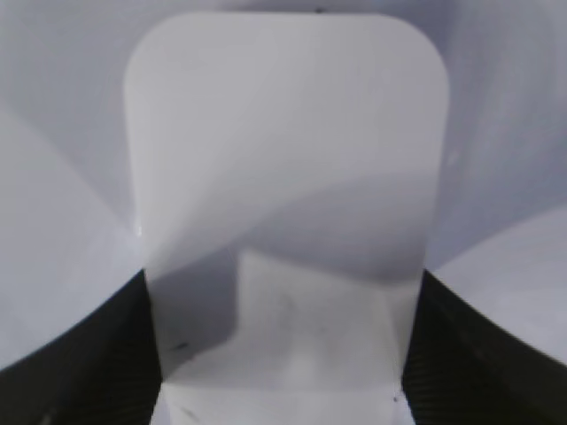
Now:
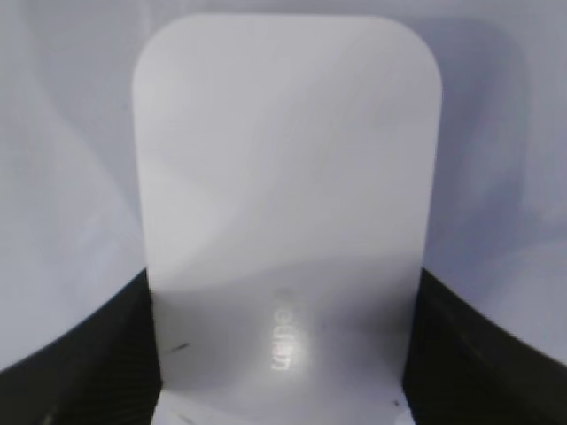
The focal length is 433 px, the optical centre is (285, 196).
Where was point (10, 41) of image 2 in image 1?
out of view
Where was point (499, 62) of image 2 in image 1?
[136, 28]
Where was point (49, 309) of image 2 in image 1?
out of view
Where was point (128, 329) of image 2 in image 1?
on the gripper
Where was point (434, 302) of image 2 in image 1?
on the gripper
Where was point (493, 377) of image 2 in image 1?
on the gripper
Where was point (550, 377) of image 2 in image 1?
on the gripper
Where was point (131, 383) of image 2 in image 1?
on the gripper
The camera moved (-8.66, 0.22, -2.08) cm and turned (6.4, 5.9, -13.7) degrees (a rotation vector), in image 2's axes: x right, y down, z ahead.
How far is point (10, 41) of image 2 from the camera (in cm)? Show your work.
In image 1: out of view, so can't triangulate
Depth by eye ~ 11.2 cm
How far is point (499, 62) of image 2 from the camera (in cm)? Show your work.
In image 1: (136, 28)
Lens distortion: small
With the camera's turn undone = (136, 28) rotated by (-6.4, -5.9, 13.7) degrees = (131, 41)
Parallax in x = 131 - 499 = -368 px
Pixels from centre = 131 - 285 = -154 px
Depth = (focal length * move right - pixels from centre * move ahead) / parallax = (433 * (-8.66) - (-154) * (-2.08)) / (-368) = (-3749.78 - 320.32) / (-368) = -4070.1 / (-368) = 11.1 cm
